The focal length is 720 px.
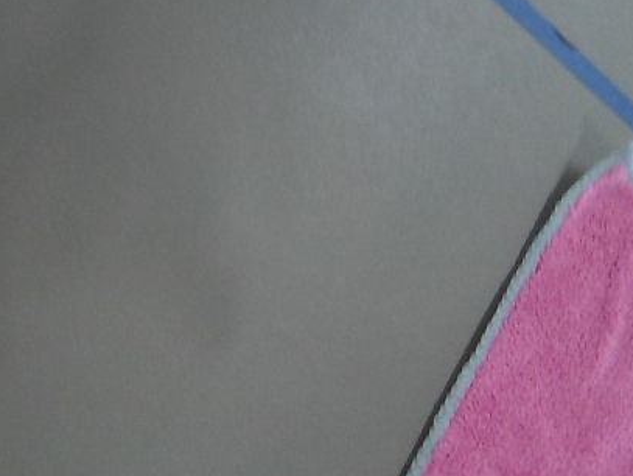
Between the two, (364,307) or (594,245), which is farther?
(594,245)

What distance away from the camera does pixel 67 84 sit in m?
0.203

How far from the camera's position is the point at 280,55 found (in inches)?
9.25

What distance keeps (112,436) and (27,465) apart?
25 millimetres

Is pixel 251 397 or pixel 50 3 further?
pixel 251 397

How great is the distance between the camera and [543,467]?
28.0 centimetres

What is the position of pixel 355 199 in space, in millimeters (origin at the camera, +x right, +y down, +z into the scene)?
(13, -13, 248)

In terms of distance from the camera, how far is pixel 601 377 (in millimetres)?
295

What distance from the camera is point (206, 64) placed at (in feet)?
0.731

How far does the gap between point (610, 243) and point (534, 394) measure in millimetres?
69

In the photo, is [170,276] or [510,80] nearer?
[170,276]

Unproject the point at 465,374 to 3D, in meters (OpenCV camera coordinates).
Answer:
(0.053, 0.049, 0.266)

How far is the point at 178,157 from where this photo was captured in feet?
0.717

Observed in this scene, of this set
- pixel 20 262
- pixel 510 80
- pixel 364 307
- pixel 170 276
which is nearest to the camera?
pixel 20 262

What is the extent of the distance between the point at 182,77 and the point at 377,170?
0.245ft

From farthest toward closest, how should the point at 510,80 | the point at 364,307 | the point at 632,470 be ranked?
the point at 632,470, the point at 510,80, the point at 364,307

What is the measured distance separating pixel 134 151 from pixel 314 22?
0.076 meters

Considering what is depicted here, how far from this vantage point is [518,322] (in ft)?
0.912

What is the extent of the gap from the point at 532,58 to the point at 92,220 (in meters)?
0.179

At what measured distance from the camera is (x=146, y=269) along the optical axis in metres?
0.213

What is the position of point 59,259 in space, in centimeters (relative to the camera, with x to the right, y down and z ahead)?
(-7.3, 0.6, 20.1)

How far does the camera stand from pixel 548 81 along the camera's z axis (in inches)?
11.37
